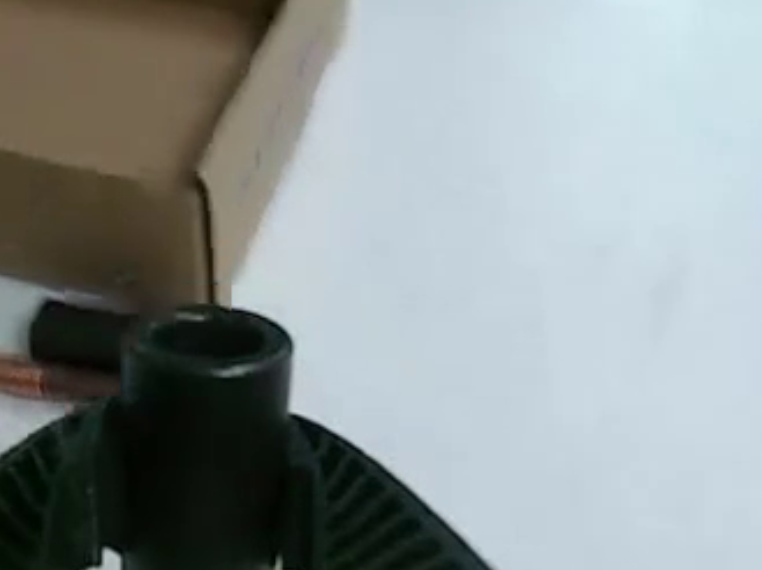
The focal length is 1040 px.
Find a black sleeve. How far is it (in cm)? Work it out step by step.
Pixel: (207, 371)
Opposite edges: (125, 476), (287, 485)
Size in pixels = sqrt((287 - 125)^2 + (485 - 476)^2) = 162 px
Actual size ≈ 2.1 cm
Distance from the camera = focal length * actual size / size in pixels = 1040 * 2.1 / 162 = 13.5 cm
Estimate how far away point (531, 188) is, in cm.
33.5
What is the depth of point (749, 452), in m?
0.268
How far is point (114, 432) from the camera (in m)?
0.135
